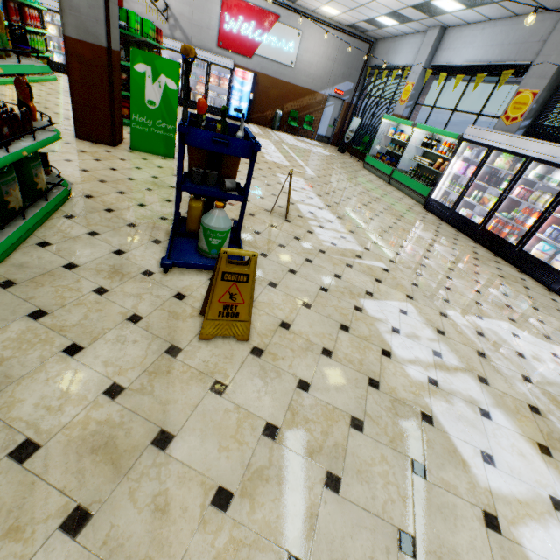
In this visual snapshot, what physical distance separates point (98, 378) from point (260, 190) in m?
4.73

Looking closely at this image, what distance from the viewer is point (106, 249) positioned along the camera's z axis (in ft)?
9.20

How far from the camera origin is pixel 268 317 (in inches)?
103

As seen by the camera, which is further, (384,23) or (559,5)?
(384,23)

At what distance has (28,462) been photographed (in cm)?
133

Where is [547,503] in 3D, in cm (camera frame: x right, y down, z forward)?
(176, 147, 184)

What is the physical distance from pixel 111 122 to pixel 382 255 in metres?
5.55

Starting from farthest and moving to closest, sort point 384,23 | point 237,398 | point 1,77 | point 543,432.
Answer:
1. point 384,23
2. point 1,77
3. point 543,432
4. point 237,398

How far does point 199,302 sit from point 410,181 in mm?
9089

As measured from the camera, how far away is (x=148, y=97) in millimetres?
5375

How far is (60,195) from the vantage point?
3.18 meters

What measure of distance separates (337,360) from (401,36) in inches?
610

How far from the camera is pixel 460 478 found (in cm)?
183

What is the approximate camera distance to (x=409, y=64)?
11.4m

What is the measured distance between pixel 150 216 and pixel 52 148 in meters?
2.70

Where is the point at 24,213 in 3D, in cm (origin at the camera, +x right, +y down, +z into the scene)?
(-244, -63, 268)

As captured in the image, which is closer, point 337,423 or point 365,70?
point 337,423

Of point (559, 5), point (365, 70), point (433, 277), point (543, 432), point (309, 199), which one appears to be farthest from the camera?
point (365, 70)

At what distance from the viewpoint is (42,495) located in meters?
1.25

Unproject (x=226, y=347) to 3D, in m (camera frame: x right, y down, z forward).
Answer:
(-0.42, 0.53, 2.19)

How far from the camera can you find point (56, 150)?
461 cm

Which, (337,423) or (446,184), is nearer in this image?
(337,423)

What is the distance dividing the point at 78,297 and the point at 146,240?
1099 millimetres
